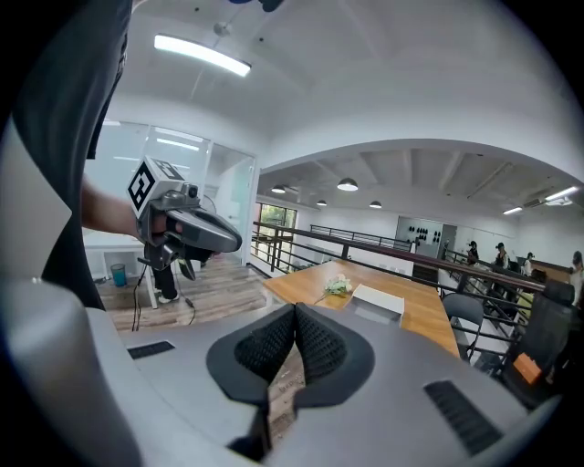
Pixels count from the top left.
Is it the spot at pixel (193, 127) or the spot at pixel (358, 148) that's closer to the camera?
the spot at pixel (358, 148)
Of the spot at pixel (420, 247) and the spot at pixel (415, 175), which one is farther from the camera?
the spot at pixel (420, 247)
Please report the distance between the lens and the spot at pixel (207, 204).
8.0 ft
